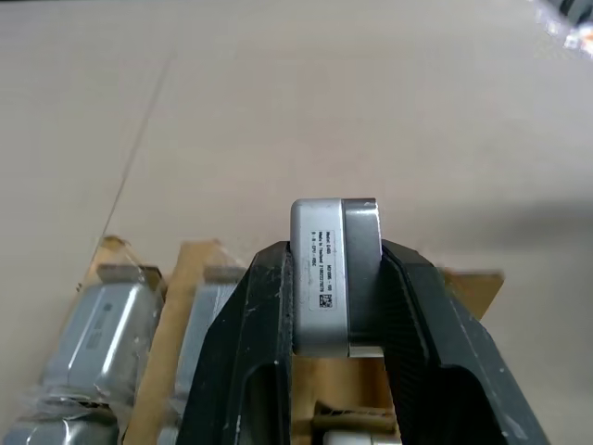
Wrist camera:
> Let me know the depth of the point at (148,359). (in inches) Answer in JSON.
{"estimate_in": 5.1}
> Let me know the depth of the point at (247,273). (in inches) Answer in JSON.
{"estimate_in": 3.1}
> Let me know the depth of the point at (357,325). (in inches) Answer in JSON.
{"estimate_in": 3.1}
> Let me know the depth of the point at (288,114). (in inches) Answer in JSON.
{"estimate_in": 11.0}
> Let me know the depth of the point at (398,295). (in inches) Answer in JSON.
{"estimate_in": 2.8}
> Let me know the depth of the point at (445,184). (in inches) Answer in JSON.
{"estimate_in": 8.8}
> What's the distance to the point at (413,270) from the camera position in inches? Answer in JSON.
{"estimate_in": 3.0}
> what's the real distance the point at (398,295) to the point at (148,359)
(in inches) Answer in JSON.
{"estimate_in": 3.8}
